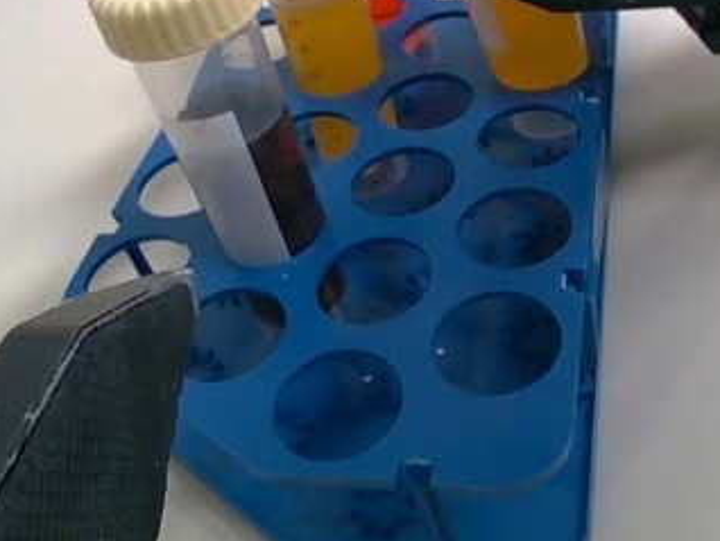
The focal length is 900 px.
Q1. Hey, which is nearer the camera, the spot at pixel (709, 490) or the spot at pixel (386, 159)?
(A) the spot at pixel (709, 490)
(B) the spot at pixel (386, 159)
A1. (A)

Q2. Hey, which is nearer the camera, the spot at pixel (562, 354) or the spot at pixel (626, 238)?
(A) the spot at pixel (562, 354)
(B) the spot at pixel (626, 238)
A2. (A)

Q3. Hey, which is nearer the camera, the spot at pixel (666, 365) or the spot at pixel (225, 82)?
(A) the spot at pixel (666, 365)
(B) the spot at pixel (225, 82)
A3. (B)

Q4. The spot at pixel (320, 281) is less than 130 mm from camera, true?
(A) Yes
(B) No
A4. (B)

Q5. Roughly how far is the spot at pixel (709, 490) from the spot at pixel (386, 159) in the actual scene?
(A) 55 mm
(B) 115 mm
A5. (B)

